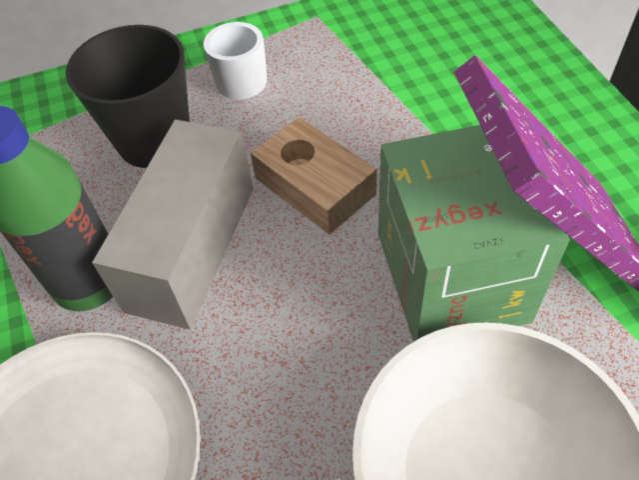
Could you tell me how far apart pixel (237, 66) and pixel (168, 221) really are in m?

0.174 m

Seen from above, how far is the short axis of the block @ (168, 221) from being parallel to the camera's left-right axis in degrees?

21 degrees

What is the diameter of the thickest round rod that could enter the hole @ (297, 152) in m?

0.025 m

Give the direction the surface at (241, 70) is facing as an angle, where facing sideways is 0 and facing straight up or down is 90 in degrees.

2 degrees

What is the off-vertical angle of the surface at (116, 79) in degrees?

9 degrees

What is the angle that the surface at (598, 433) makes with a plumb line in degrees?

46 degrees

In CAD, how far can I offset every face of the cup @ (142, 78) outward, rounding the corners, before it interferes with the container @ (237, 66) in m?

0.033 m

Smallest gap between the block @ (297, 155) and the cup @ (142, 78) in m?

0.060 m

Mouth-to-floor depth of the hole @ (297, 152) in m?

0.021 m

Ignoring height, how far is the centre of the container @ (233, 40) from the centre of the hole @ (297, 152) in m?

0.123 m

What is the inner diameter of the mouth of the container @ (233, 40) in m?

0.039 m

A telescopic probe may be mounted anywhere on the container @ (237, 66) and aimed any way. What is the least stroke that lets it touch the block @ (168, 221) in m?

0.086 m

